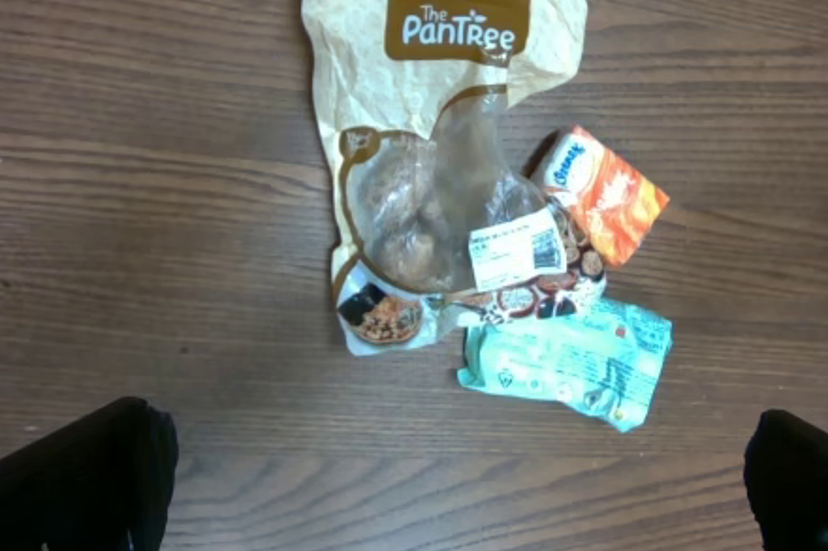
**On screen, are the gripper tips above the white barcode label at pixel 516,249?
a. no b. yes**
a. no

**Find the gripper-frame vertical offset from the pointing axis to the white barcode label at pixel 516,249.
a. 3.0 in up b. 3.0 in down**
b. 3.0 in down

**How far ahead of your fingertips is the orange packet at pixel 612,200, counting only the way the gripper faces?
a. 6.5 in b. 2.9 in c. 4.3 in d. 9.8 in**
d. 9.8 in

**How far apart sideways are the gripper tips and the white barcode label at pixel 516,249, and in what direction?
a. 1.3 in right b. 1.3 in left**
a. 1.3 in right

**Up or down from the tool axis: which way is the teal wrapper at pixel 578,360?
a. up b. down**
b. down

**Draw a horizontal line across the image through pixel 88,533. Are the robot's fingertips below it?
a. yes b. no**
b. no

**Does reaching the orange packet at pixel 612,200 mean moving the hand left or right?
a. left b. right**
b. right

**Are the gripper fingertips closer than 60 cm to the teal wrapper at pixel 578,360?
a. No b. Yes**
b. Yes

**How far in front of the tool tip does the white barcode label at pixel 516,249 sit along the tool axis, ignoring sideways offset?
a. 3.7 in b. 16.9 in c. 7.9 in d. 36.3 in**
c. 7.9 in

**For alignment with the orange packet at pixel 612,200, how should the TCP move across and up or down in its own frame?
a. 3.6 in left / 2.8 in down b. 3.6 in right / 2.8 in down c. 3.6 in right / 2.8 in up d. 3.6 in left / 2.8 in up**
b. 3.6 in right / 2.8 in down

